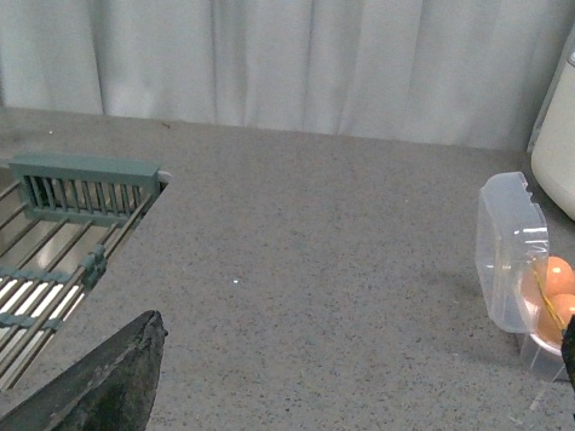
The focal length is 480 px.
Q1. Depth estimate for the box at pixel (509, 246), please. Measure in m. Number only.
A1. 0.306

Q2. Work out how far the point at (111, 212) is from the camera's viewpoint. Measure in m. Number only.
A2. 0.660

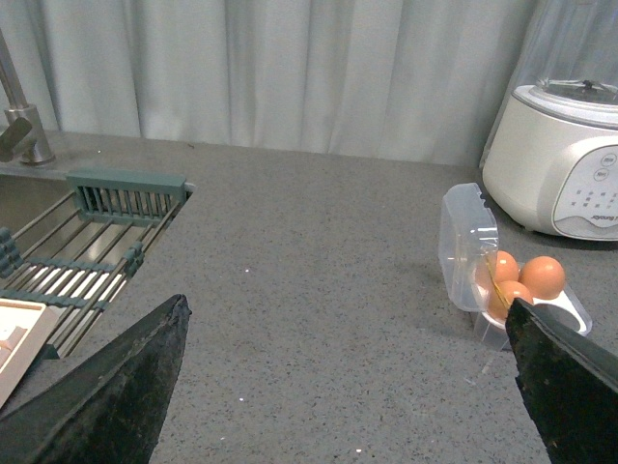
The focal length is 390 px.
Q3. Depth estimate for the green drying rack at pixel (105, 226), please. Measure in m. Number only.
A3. 0.613

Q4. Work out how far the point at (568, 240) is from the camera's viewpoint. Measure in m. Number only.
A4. 0.545

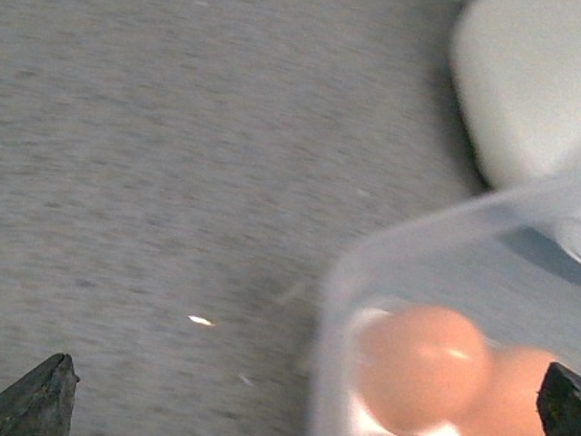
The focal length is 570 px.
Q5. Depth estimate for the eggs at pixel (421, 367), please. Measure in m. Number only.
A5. 0.171

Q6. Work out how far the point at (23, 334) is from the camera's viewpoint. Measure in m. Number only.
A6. 0.160

